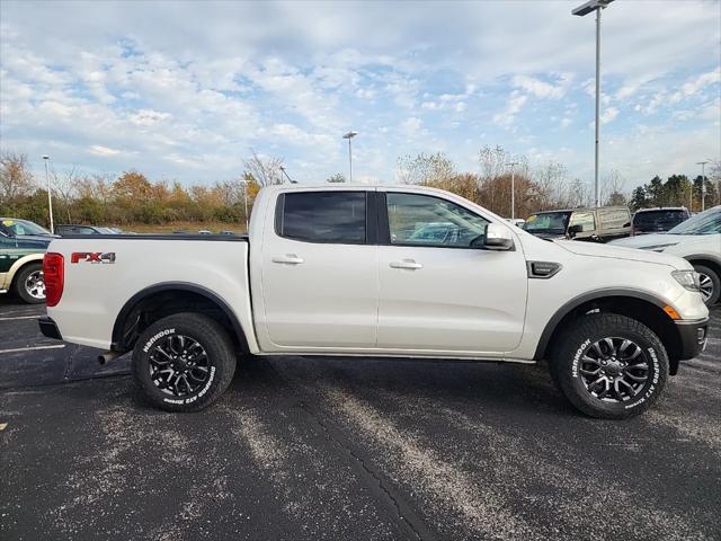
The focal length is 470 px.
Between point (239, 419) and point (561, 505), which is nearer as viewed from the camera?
point (561, 505)

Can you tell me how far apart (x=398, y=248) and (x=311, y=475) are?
1.72 meters

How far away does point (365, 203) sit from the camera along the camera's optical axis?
379 cm

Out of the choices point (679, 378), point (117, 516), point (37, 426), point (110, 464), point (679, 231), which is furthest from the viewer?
point (679, 231)

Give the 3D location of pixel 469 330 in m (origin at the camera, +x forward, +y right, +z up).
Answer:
(3.60, 0.83, -0.46)

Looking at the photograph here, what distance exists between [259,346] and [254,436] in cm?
72

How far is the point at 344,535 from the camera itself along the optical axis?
229 centimetres

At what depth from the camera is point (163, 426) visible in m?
3.55

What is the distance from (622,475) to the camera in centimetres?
283

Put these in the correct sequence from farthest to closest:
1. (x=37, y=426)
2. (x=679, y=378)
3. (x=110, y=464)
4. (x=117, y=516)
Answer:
(x=679, y=378), (x=37, y=426), (x=110, y=464), (x=117, y=516)

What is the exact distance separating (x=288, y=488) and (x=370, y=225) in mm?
1966

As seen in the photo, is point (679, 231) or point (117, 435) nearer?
point (117, 435)

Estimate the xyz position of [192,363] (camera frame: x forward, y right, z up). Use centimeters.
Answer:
(374, -134, -74)

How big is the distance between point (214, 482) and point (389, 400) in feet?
5.56

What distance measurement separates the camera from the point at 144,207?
47.3m

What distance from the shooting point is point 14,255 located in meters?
8.88

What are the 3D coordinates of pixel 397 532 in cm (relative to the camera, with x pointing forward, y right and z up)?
(231, 18, -129)

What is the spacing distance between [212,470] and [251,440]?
427mm

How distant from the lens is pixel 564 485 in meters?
2.73

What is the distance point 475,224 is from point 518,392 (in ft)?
5.35

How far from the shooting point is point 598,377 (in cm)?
357

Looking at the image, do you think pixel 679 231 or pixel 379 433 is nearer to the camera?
pixel 379 433

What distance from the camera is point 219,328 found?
3.80 metres
